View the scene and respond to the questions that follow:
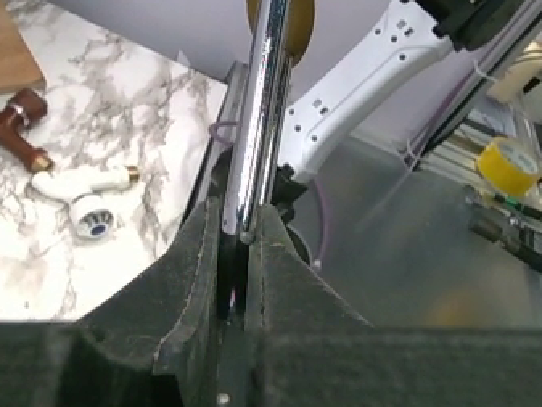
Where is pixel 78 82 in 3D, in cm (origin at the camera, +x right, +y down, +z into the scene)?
(-23.7, -14.8, 76.1)

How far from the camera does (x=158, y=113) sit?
2.591ft

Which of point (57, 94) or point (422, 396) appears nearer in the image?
point (422, 396)

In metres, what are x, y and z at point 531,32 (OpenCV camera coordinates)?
(0.326, -0.213, 0.770)

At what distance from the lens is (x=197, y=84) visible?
0.85m

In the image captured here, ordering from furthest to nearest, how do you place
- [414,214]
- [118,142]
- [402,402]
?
[414,214] → [118,142] → [402,402]

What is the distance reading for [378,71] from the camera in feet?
1.85

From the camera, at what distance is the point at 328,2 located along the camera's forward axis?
2.694 feet

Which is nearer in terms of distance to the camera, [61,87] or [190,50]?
[61,87]

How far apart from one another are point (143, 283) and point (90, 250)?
56.5cm

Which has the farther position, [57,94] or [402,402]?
[57,94]

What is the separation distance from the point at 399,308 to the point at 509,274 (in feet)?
0.71

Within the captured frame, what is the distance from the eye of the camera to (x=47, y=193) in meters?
0.64

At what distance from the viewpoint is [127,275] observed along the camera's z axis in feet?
2.09

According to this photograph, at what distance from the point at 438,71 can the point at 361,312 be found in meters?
0.35

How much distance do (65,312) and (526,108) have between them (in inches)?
38.46

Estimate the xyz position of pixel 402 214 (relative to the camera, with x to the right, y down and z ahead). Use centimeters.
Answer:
(18.0, 1.4, 87.1)

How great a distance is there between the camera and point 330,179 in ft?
2.80

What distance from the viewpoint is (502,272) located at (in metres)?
0.89

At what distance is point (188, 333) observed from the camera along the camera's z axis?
7.6cm

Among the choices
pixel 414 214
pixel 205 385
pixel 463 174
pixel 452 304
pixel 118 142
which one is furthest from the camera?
pixel 463 174

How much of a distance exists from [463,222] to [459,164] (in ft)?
0.39

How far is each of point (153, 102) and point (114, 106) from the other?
0.178ft
